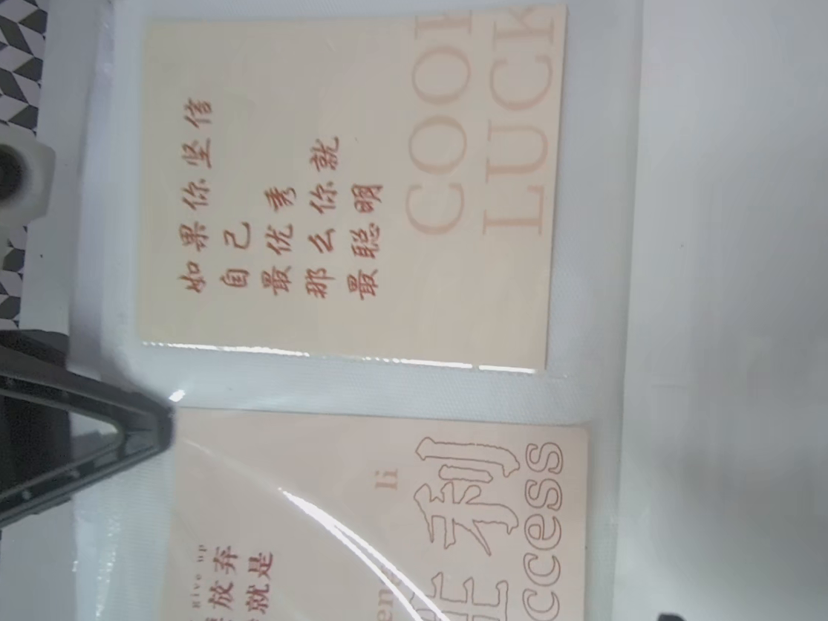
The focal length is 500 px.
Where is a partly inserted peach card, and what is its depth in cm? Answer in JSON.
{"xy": [350, 523], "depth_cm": 17.0}
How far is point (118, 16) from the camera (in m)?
0.18
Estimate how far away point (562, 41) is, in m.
0.15
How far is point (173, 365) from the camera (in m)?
0.18
